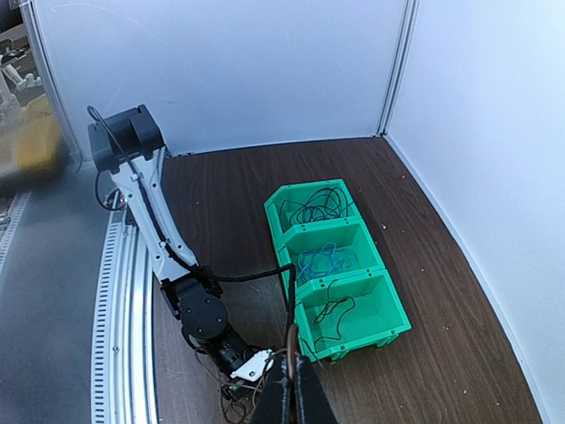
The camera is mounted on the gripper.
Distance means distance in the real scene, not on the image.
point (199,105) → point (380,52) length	55.6 centimetres
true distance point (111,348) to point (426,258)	68.4 centimetres
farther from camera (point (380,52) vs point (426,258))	Point (380,52)
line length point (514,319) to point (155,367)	73.6 centimetres
